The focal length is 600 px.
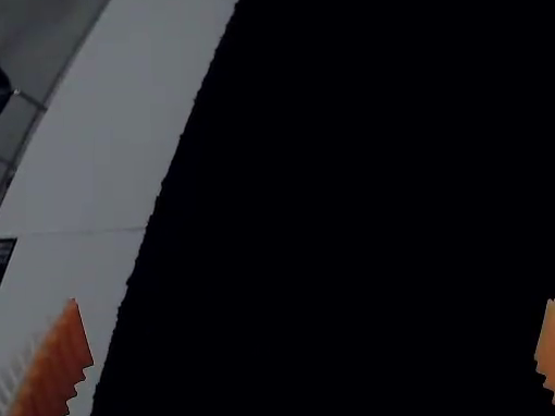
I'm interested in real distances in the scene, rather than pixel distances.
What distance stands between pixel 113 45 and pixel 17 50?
2339 mm

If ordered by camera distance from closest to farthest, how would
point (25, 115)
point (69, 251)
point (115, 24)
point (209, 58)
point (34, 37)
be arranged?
point (69, 251)
point (209, 58)
point (115, 24)
point (25, 115)
point (34, 37)

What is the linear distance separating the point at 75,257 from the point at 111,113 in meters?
0.146

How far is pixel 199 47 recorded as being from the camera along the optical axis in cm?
50.9

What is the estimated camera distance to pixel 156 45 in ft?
1.776

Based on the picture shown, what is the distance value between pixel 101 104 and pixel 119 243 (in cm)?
17.2

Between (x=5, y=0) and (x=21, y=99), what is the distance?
1.513 metres

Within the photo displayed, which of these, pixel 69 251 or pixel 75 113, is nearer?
pixel 69 251

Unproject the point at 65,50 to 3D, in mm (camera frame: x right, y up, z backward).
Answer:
(-899, 659, -2282)

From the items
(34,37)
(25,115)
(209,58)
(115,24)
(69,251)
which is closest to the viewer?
(69,251)

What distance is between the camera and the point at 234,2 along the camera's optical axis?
53.6 cm

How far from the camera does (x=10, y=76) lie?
2401 mm

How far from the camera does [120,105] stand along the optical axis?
1.657 ft

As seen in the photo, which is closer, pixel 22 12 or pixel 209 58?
pixel 209 58

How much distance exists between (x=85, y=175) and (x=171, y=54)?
5.45 inches

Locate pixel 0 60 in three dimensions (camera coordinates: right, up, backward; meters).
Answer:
(-1.405, 0.739, -2.593)

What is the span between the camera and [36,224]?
0.455 m

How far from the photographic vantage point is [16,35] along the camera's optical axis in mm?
2692

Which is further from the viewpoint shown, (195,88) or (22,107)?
(22,107)

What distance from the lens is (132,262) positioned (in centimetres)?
39.0

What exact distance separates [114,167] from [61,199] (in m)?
0.055

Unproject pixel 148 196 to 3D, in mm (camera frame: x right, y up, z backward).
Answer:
(-92, 8, -420)

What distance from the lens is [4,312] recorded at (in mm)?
413
